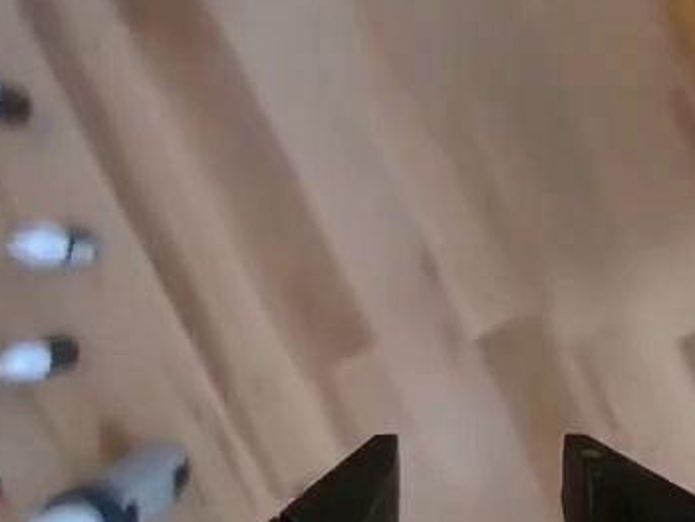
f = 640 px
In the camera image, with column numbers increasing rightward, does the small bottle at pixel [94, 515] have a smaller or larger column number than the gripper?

smaller

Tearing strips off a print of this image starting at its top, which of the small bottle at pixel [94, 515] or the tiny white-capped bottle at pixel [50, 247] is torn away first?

the tiny white-capped bottle

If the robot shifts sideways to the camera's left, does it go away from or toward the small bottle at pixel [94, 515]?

toward

